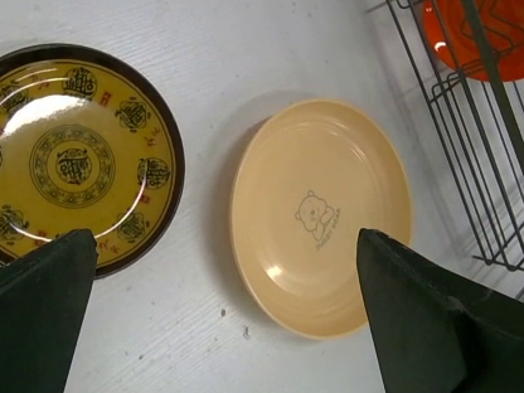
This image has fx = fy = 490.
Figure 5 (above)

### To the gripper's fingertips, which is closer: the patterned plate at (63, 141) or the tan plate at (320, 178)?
the patterned plate

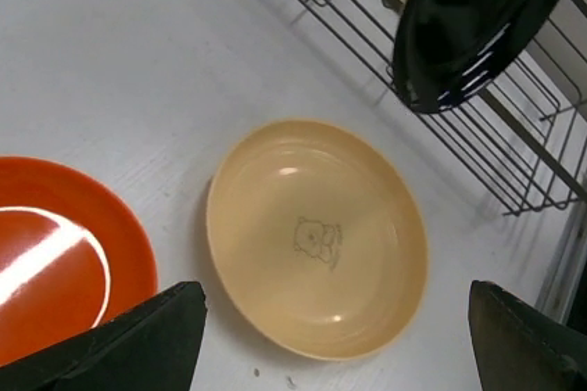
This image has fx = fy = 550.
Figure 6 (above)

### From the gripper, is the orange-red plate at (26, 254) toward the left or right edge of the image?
left

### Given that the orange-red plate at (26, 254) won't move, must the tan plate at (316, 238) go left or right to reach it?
left

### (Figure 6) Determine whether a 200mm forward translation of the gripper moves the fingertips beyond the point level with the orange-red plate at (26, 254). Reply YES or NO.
YES

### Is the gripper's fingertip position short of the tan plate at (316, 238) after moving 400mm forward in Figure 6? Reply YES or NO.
NO

